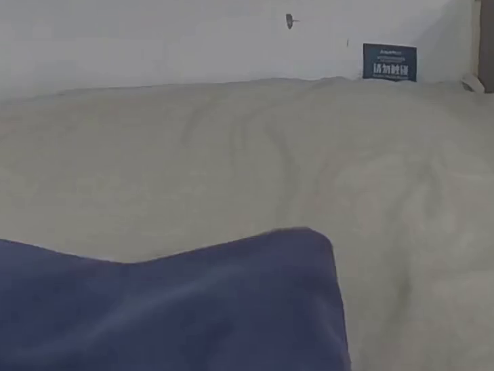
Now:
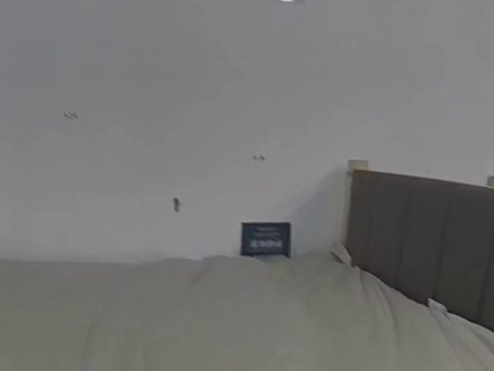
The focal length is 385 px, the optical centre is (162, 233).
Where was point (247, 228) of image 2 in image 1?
[368, 50]
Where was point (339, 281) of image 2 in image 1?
[479, 100]
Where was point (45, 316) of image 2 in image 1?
[145, 109]
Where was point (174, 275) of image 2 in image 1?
[291, 86]
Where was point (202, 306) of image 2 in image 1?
[328, 101]
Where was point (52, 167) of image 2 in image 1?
out of view
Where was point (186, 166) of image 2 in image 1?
out of view
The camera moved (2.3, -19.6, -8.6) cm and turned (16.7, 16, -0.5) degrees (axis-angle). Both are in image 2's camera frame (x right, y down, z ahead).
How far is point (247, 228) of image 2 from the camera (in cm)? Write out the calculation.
In image 1: (368, 50)
Lens distortion: too large to triangulate
Depth: about 126.1 cm
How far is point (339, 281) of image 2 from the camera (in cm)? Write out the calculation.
In image 1: (479, 100)
Lens distortion: too large to triangulate
Depth: about 94.8 cm
